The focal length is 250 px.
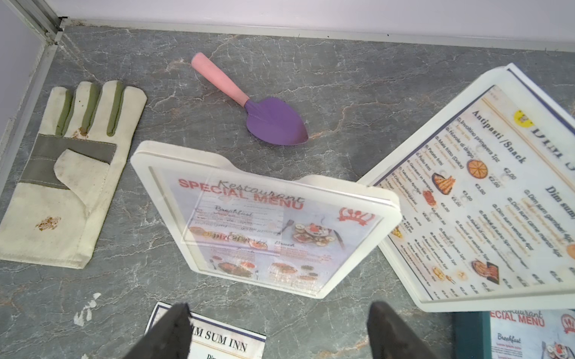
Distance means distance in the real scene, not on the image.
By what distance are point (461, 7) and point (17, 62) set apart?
2.497 ft

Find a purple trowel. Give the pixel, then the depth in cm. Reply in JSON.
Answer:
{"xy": [262, 111], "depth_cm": 39.8}

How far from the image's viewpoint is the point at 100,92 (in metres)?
0.381

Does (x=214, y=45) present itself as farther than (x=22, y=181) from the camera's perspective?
Yes

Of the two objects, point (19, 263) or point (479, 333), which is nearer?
point (479, 333)

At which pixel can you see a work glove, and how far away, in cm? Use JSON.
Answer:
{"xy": [72, 170], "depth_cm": 34.4}

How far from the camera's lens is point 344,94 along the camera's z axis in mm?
428

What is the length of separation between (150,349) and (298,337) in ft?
0.934

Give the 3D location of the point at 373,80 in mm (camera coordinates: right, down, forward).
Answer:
(146, -158, 442)

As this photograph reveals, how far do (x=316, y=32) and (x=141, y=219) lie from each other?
0.414 meters

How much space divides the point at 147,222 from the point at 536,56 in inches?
28.20

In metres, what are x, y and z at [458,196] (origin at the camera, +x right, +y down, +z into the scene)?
(0.158, 0.014, 0.245)

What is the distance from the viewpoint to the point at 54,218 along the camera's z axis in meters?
0.328

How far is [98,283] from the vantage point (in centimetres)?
31.2

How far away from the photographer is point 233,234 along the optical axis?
215 mm

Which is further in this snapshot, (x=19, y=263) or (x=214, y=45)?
(x=214, y=45)

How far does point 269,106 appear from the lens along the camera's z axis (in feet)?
1.315

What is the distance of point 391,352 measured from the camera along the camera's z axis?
0.081m

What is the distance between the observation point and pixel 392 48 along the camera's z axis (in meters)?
0.468
